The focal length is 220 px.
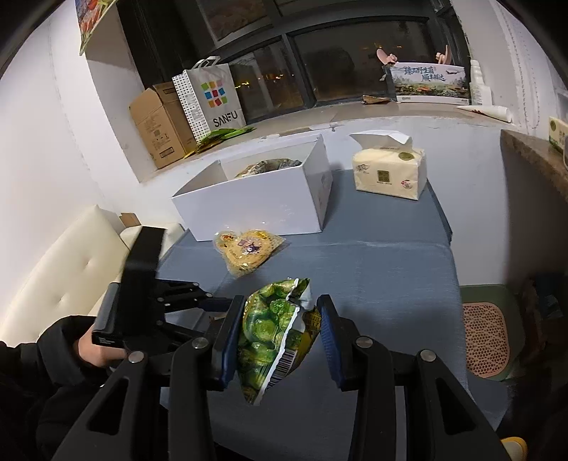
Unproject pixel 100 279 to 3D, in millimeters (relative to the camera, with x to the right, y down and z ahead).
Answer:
(-1066, 207, 963)

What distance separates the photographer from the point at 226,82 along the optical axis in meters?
0.86

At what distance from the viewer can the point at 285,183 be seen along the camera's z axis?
307mm

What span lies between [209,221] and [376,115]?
463mm

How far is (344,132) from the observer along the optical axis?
45.7cm

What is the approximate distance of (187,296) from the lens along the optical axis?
0.746 ft

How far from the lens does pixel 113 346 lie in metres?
0.13

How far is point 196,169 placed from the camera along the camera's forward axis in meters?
0.69

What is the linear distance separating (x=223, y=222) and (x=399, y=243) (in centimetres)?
30.4

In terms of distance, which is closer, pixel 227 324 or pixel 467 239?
pixel 227 324

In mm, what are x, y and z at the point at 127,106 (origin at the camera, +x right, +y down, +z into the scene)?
(-743, -675, 704)

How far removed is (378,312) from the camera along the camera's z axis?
213 mm

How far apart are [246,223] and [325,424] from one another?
0.33 metres

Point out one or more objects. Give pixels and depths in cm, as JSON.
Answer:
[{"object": "green snack bag", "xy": [277, 337], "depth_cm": 9.1}, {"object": "tissue pack", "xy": [389, 173], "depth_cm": 33.6}, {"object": "yellow bag", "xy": [247, 250], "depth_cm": 34.4}, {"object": "paper bag", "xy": [213, 99], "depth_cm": 82.2}, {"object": "open white box", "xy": [256, 205], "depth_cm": 34.8}, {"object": "cardboard box", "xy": [160, 124], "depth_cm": 75.1}]

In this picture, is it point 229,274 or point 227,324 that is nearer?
point 227,324

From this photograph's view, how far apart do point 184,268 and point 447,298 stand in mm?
429

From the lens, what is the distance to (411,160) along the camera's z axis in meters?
0.30

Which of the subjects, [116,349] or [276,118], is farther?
[276,118]
